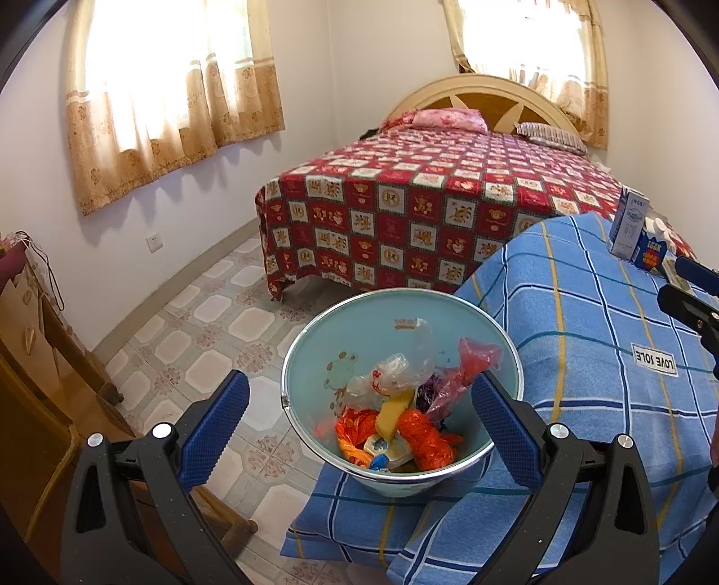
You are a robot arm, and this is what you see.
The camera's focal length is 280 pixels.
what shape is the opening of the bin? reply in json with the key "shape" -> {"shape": "round"}
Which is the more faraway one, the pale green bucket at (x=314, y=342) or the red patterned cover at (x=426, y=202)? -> the red patterned cover
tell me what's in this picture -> a gripper is in front of a pale blue-green bin with plastic bags and rubbish in it, in a bedroom with a red-covered bed, curtained windows and a blue cloth on the right.
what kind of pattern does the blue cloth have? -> checked, with white and yellow lines
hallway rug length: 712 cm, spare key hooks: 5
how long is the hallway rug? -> 712 cm
